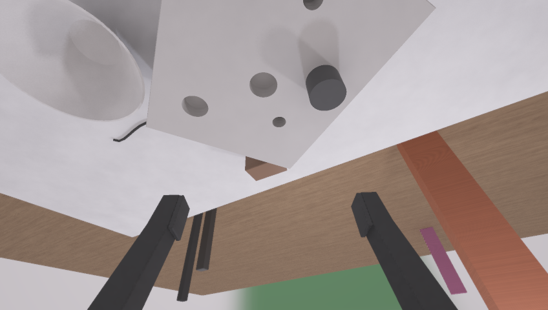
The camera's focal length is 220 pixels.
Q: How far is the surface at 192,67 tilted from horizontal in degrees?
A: 0°
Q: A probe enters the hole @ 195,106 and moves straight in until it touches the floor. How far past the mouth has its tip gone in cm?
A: 1.3 cm
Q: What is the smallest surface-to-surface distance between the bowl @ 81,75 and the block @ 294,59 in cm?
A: 0.9 cm
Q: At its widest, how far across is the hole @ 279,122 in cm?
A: 1.4 cm
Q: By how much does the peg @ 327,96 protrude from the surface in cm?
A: 2.3 cm
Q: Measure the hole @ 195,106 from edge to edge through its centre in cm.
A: 2.4 cm
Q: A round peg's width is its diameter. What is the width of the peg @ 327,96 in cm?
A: 3.0 cm
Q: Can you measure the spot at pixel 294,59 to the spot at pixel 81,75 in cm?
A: 23.4 cm
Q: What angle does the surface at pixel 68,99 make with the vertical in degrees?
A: 34°
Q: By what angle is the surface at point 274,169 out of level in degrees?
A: 0°
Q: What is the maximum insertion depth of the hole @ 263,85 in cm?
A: 1.4 cm
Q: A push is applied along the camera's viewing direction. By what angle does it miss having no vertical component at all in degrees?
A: 41°
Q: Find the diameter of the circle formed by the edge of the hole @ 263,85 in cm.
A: 2.5 cm
